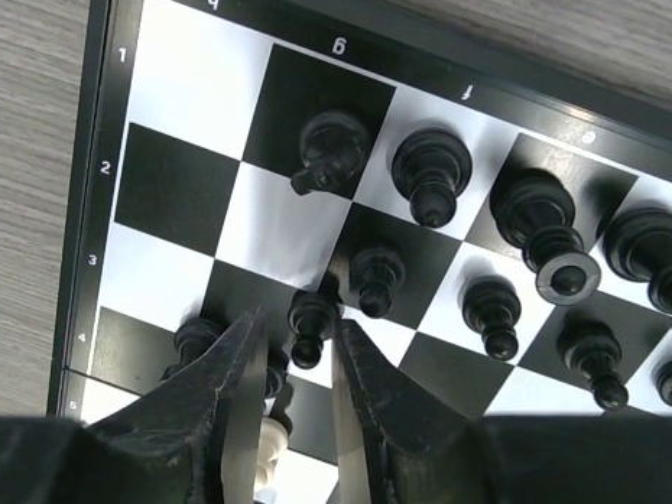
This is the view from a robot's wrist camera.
If the white pawn seen at (273, 438) tows the black pawn seen at (489, 301) behind it, which way is the pair heading in the image, right or left? left
Pushing the black pawn seen at (489, 301) in a straight line until it touches the white pawn seen at (273, 438): which way does the black pawn seen at (489, 301) travel in the camera's view, left or right? left
